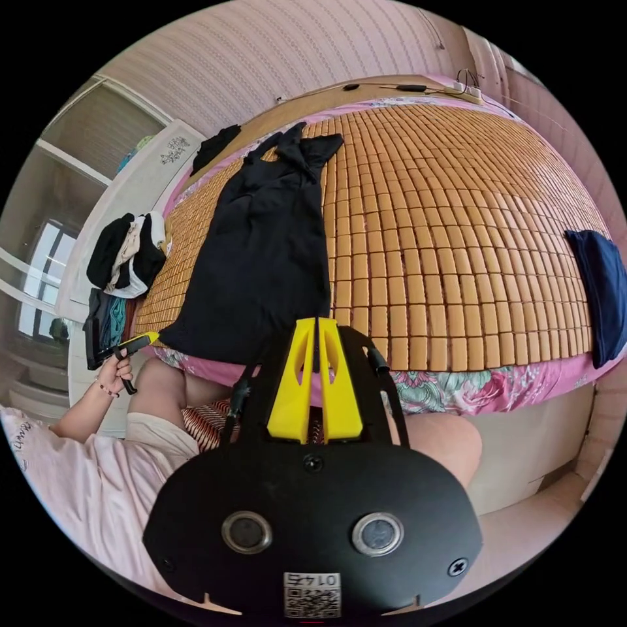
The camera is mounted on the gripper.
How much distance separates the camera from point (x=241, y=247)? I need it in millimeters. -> 352 millimeters
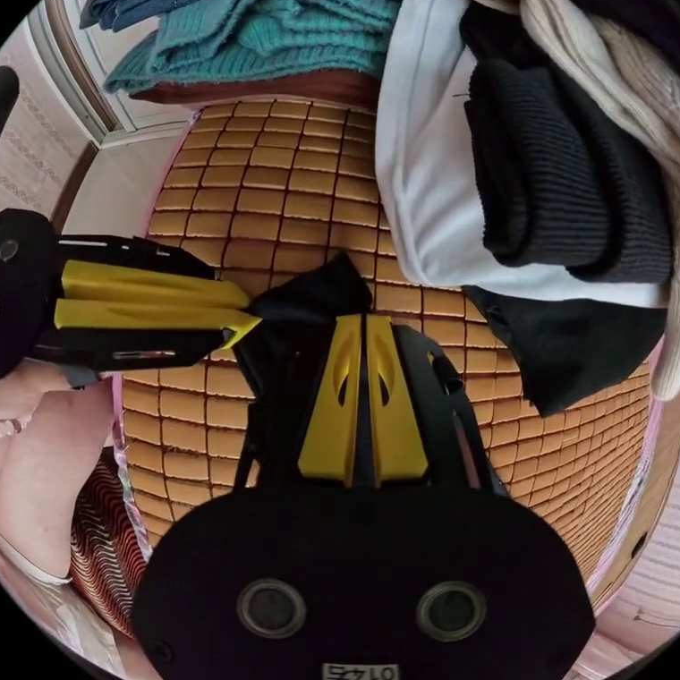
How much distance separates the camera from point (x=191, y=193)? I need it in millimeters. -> 177 millimeters
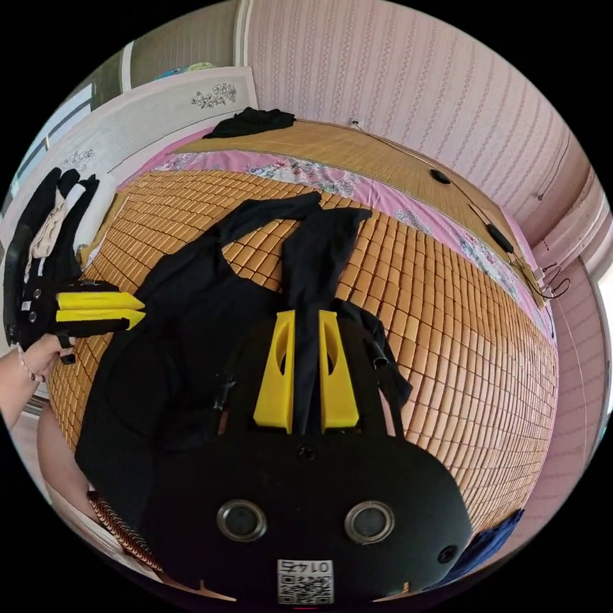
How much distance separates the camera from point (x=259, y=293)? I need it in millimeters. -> 250 millimeters
